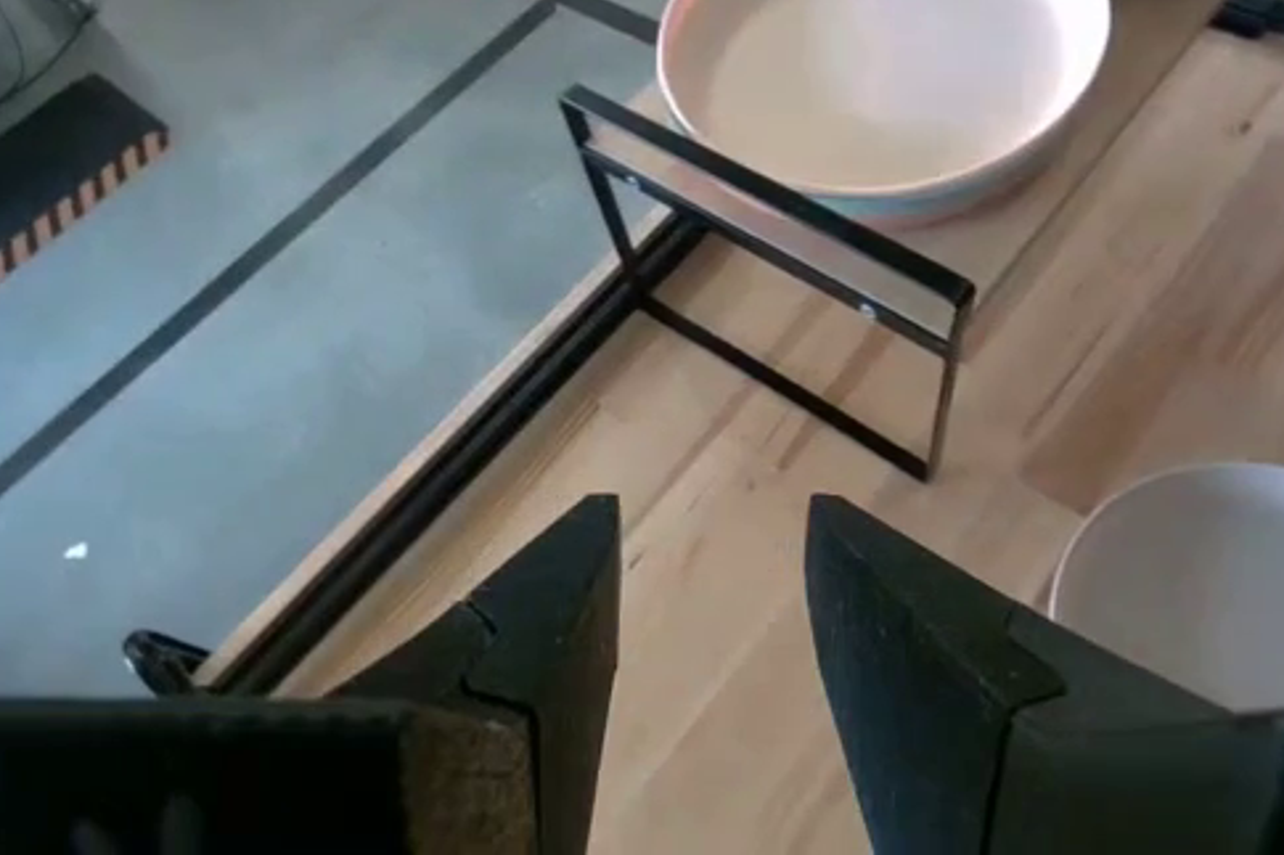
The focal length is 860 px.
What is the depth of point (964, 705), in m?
0.065
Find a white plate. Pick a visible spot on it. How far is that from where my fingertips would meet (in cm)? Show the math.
Where the fingertips would meet: at (725, 535), depth ≈ 11.0 cm
White plate: at (885, 38), depth ≈ 39.5 cm
Ahead = object depth − fingertip depth = 39.5 − 11.0 = 28.5 cm
Right of the fingertips ≈ 10.1 cm
Down from the fingertips ≈ -18.0 cm
Straight-line distance = √(ahead² + right² + down²) = √(28.5² + 10.1² + (-18.0)²) = 35.2 cm
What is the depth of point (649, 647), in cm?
43.3
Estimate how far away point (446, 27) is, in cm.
219.7
